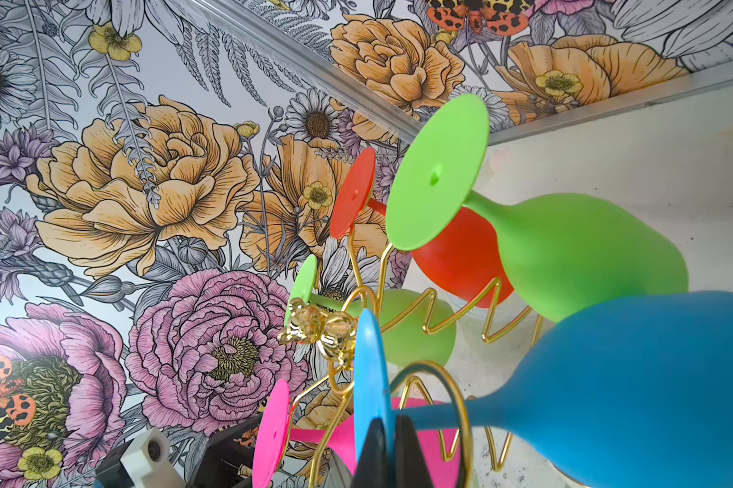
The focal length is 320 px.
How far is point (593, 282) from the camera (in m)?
0.174
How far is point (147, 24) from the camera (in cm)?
55.8
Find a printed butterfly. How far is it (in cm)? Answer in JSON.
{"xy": [496, 7], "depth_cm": 39.7}
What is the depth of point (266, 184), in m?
0.669
